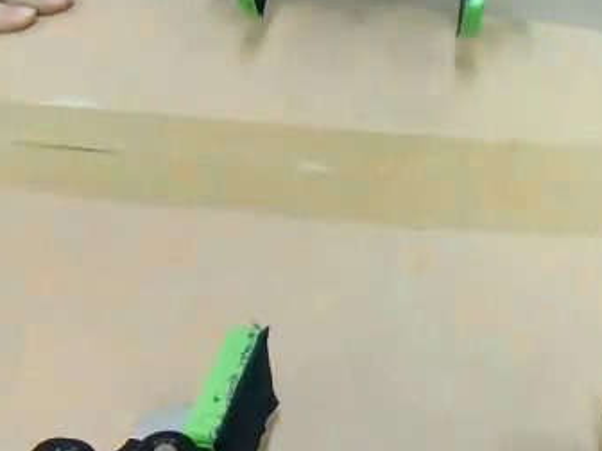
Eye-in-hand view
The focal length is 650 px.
When you look at this photo, can you tell me which of the two, the point at (x=468, y=276) or the point at (x=283, y=187), is positioned farther away from the camera that took it? Return JSON.
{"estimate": "point at (x=283, y=187)"}

The point at (x=67, y=224) vs the point at (x=27, y=122), which is nearer the lens? Return JSON.
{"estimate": "point at (x=67, y=224)"}

How much distance separates the camera from the point at (x=146, y=360), in centimeters? No need to be exact. Return JSON.
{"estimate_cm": 17}

Can you see whether the point at (x=51, y=31) or the point at (x=99, y=187) is farther from the camera? Return JSON.
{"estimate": "point at (x=51, y=31)"}

The point at (x=146, y=360) and the point at (x=27, y=122): distance, in centimeters? No need to be exact. Return JSON.
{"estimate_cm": 12}

